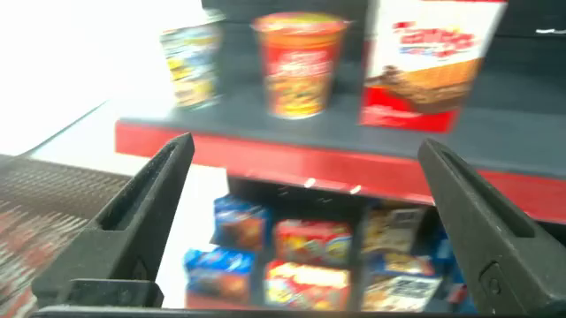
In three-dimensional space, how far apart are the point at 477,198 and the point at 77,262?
11.2 centimetres.

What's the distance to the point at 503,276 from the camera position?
7.4 centimetres.

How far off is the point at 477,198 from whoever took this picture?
8.9 centimetres.

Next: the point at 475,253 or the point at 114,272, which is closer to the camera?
The point at 114,272.

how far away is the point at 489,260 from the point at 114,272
9.7 centimetres.

